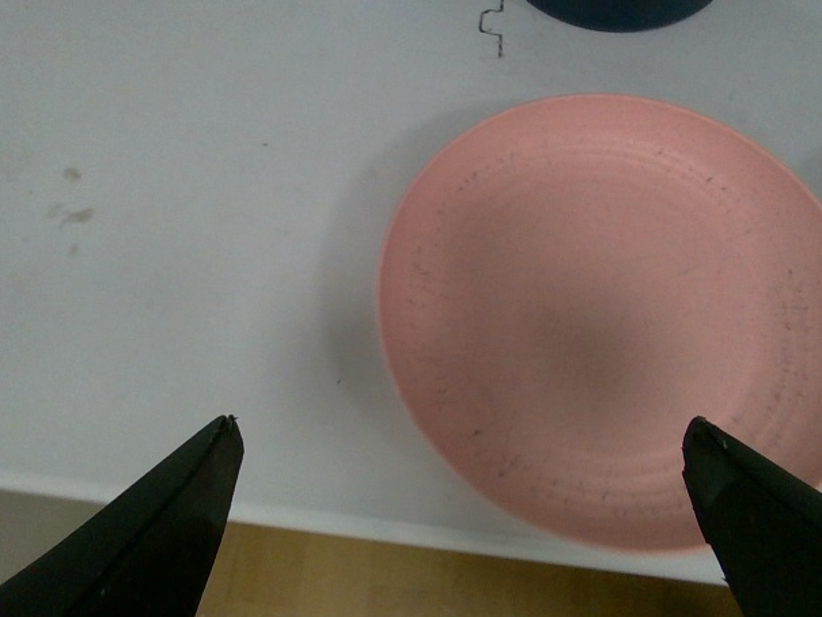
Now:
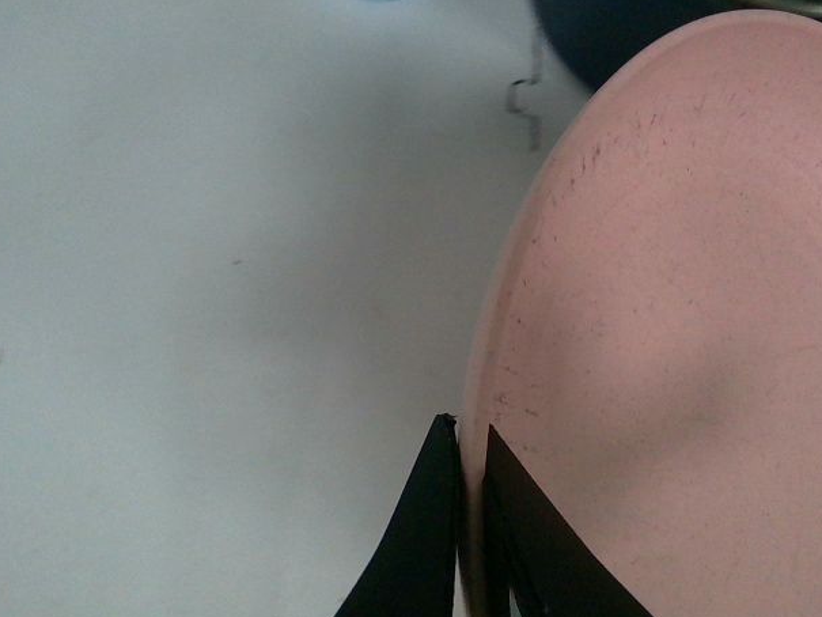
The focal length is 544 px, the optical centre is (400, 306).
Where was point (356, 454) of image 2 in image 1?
[353, 270]
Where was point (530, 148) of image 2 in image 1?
[497, 55]
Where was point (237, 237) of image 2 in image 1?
[266, 126]
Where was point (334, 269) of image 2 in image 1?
[340, 144]
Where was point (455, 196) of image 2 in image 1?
[436, 91]
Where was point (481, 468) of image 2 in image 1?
on the gripper
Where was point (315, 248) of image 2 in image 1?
[326, 130]
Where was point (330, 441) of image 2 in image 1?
[333, 261]
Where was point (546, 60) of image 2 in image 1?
out of view
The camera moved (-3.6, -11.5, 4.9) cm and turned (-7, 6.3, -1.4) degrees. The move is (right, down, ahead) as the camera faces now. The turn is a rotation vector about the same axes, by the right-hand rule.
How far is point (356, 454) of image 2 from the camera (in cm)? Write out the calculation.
Match in image 1: (353, 270)
Lens distortion: small
Without the rotation = (353, 270) rotated by (7, -6.3, 1.4) degrees = (292, 199)
Shift in y = 199 − 454 = -255 px
Pixels from centre = 199 − 306 = -107 px
Depth = (focal length × move down − pixels from centre × move ahead) ÷ shift = (544 × (-11.5) − (-107) × 4.9) ÷ (-255) = (-6256 − (-524.3)) ÷ (-255) = -5731.7 ÷ (-255) = 22.5 cm
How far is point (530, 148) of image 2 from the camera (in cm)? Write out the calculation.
Match in image 1: (497, 55)
Lens distortion: small
Without the rotation = (497, 55) rotated by (7, -6.3, 1.4) degrees = (448, -24)
Shift in y = -24 − 148 = -172 px
Pixels from centre = -24 − 306 = -330 px
Depth = (focal length × move down − pixels from centre × move ahead) ÷ shift = (544 × (-11.5) − (-330) × 4.9) ÷ (-172) = (-6256 − (-1617)) ÷ (-172) = -4639 ÷ (-172) = 27.0 cm
